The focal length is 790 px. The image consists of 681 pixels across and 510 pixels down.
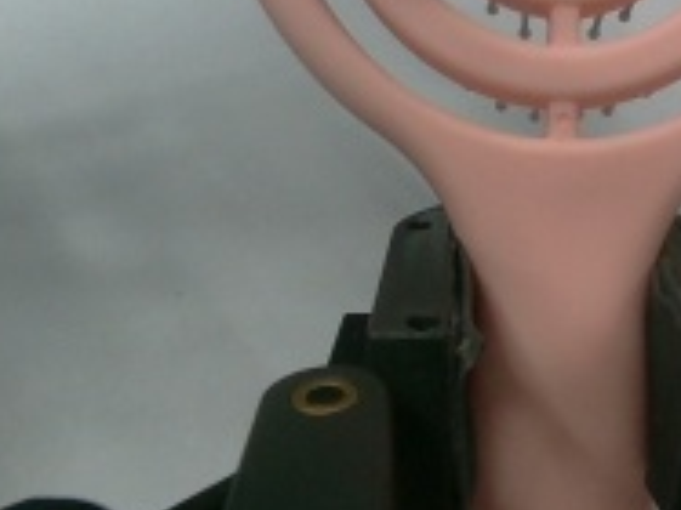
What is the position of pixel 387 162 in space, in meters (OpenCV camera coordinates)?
(0.015, -0.029, 0.248)

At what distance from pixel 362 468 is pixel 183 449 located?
0.475 ft

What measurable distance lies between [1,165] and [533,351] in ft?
0.741

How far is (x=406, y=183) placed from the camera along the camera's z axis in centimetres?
24.1

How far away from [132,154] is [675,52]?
0.703 ft

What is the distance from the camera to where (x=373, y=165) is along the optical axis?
24.7cm

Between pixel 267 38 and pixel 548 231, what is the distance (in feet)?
0.751

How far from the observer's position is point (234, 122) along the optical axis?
0.876 ft

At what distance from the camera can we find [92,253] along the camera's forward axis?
0.790 feet

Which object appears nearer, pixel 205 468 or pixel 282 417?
pixel 282 417

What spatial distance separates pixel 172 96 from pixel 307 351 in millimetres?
115

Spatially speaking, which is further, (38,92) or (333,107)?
(38,92)

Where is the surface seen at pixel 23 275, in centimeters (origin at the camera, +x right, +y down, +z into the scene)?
(-8.7, 0.5, 23.9)

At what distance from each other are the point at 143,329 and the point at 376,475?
169 mm

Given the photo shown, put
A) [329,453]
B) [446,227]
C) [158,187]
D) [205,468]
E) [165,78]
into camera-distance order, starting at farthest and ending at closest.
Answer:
[165,78] > [158,187] > [205,468] > [446,227] > [329,453]

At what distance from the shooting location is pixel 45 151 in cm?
26.9

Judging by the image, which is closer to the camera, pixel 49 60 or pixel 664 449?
pixel 664 449

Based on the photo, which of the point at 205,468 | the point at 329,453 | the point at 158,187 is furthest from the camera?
the point at 158,187

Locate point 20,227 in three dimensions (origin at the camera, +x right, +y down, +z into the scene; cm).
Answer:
(-9.3, -0.8, 25.0)

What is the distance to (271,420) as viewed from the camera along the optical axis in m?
0.070

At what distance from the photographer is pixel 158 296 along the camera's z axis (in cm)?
22.8

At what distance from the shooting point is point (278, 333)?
8.48 inches

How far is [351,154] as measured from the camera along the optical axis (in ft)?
0.825
